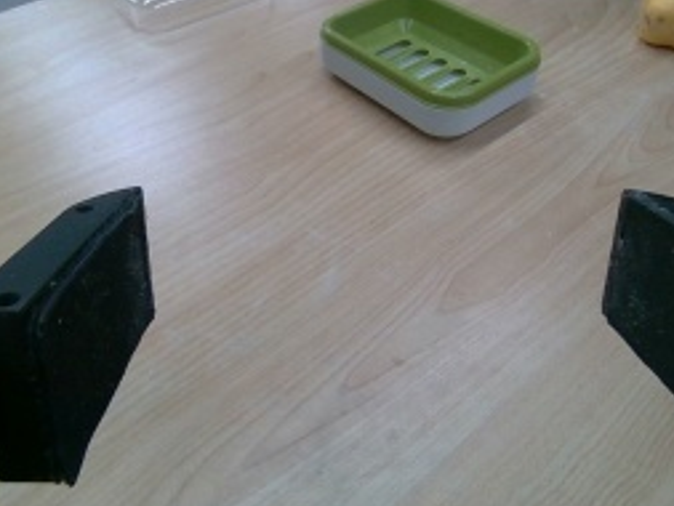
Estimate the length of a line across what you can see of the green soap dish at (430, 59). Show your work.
Actual span ≈ 13.8 cm
Opposite edges: (329, 19), (516, 102)
Span in the image = sqrt((516 - 329)^2 + (102 - 19)^2) = 205 px
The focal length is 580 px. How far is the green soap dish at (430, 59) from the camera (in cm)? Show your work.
Depth = focal length * actual span / span in the image = 580 * 13.8 / 205 = 39.0 cm
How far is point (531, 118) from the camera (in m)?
0.37
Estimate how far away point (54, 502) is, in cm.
21.8
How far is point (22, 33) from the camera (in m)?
0.49
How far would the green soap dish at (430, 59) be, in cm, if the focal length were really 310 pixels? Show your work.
Depth = focal length * actual span / span in the image = 310 * 13.8 / 205 = 20.9 cm
